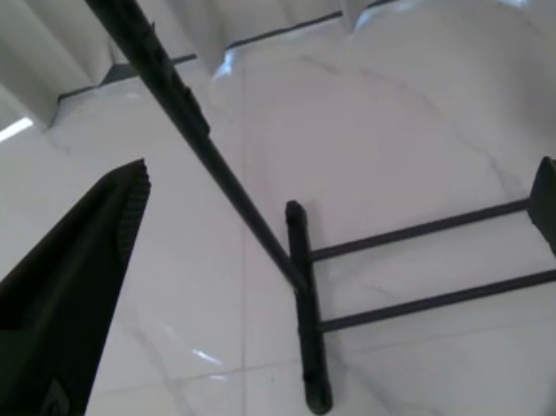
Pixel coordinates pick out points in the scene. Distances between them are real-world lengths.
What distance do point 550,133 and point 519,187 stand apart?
0.144m

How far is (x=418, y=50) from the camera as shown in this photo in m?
1.173

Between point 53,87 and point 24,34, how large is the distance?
0.179 m

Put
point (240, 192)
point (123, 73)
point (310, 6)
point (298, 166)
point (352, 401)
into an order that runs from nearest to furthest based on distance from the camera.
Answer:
point (240, 192) → point (352, 401) → point (298, 166) → point (310, 6) → point (123, 73)

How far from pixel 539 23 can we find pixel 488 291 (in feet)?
2.189

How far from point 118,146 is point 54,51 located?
0.312 m

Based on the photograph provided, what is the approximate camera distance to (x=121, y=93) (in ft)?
4.645

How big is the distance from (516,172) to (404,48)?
43.3 cm

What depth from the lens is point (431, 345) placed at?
816 millimetres

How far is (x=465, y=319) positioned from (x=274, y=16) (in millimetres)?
886

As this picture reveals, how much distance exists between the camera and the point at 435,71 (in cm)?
112.2

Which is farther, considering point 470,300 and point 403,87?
point 403,87

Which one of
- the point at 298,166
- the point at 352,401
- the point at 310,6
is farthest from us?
the point at 310,6

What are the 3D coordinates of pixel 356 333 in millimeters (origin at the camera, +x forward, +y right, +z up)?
(865, 136, -213)

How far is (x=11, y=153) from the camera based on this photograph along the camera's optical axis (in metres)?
1.422

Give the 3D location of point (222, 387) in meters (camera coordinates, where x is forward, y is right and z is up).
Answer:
(0.888, -0.094, -0.309)

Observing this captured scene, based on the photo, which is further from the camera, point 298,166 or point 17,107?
point 17,107

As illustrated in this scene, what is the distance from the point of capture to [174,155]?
4.041ft

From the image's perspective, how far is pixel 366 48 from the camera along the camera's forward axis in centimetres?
123.0

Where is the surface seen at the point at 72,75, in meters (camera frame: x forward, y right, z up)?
(1.413, -0.568, 0.370)

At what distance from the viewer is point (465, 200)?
934 mm

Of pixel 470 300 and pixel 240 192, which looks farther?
pixel 470 300

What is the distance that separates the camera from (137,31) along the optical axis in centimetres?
46.9
